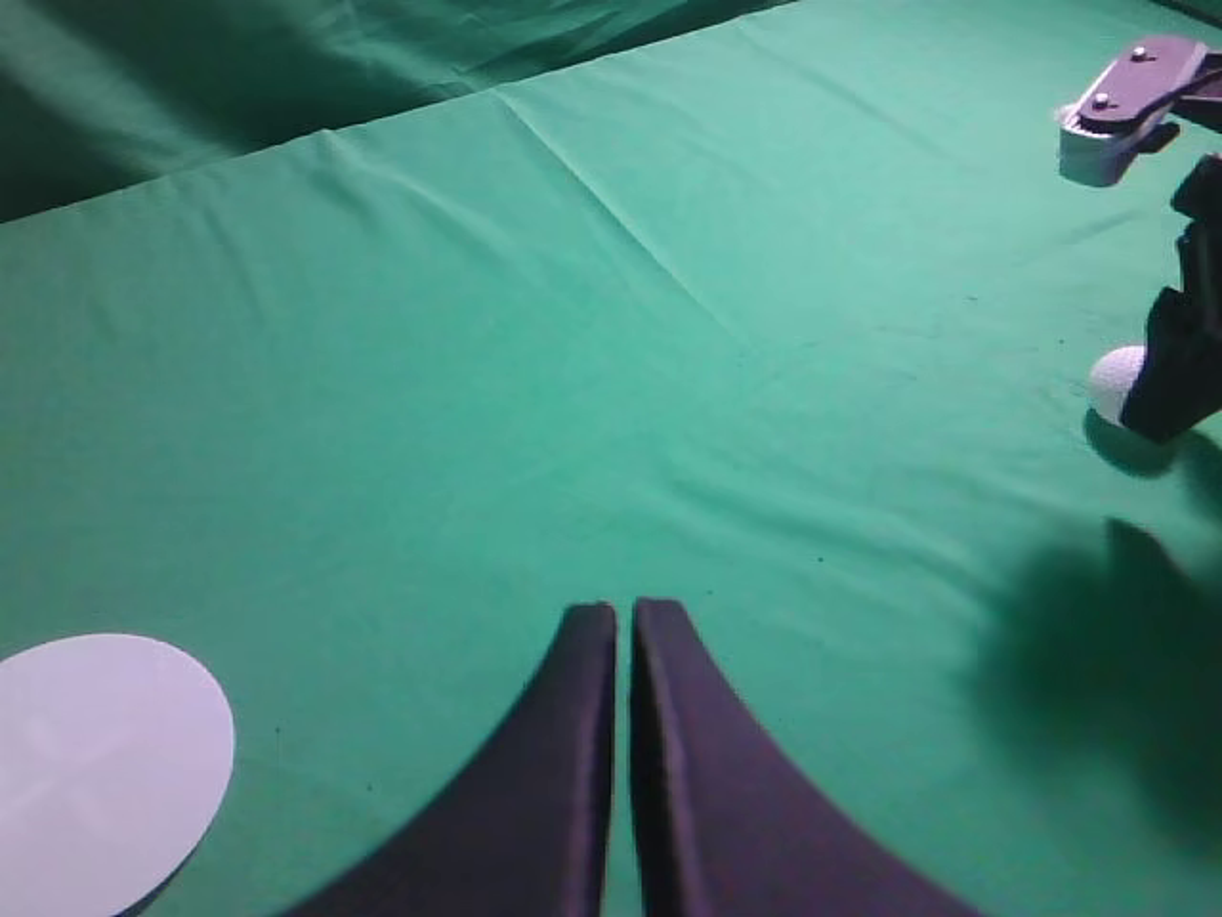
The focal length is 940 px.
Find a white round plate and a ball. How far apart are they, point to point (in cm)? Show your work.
White round plate: pixel (117, 725), depth ~ 36.6 cm
Ball: pixel (1114, 377), depth ~ 45.2 cm
Gap in the image plane ~ 45.2 cm
Depth gap = 45.2 - 36.6 = 8.6 cm
Distance = sqrt(gap in the image plane**2 + depth gap**2) = sqrt(45.2**2 + 8.6**2) = 46.0 cm
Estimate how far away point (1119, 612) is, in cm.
39.7
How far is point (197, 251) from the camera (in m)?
0.583
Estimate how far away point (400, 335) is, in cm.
52.7
